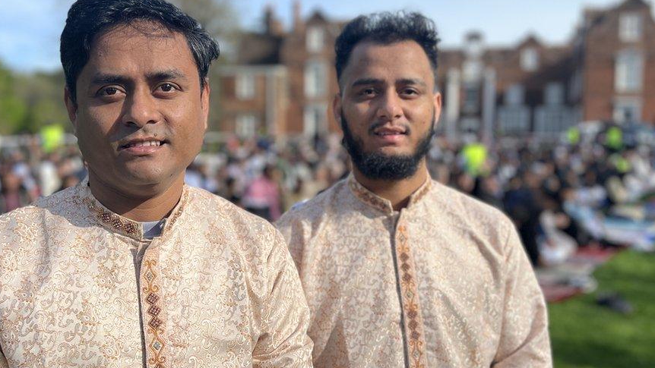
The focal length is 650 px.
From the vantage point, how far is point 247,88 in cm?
3889

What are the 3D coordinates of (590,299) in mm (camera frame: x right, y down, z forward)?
(2990, 1312, 7398)

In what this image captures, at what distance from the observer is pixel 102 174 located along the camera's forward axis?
176cm

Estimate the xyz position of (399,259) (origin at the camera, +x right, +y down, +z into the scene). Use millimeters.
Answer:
(247, 262, 2246)

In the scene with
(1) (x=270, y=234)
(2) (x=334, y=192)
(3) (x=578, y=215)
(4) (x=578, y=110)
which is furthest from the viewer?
(4) (x=578, y=110)

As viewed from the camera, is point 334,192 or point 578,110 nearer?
point 334,192

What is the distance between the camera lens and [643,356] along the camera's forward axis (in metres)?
5.62

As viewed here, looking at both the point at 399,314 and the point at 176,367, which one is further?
the point at 399,314

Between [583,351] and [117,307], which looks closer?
[117,307]

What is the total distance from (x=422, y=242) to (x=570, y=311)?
524cm

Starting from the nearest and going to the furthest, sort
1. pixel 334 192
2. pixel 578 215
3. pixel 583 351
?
pixel 334 192 < pixel 583 351 < pixel 578 215

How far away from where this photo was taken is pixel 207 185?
10.7m

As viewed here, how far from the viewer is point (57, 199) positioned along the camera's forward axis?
1856 mm

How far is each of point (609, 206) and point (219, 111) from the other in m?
25.8

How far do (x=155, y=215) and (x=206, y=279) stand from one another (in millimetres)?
238

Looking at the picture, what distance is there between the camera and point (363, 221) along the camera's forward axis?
2.34 meters

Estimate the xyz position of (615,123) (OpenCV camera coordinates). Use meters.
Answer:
(13.25, -2.79, 29.99)

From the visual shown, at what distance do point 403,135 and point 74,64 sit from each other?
1.08m

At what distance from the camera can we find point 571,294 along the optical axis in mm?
7500

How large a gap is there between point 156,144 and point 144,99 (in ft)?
0.39

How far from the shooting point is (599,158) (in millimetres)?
19371

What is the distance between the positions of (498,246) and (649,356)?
13.7 feet

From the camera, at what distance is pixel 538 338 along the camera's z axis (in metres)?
2.28
